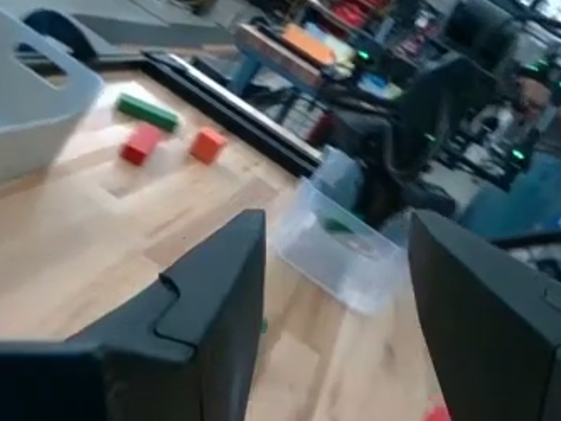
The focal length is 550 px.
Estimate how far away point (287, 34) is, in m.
2.08
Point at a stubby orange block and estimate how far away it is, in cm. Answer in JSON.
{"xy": [209, 143], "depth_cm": 64.4}
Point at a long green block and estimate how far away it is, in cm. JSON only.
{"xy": [130, 105], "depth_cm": 64.1}
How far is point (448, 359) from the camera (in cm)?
8.6
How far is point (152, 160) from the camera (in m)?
0.57
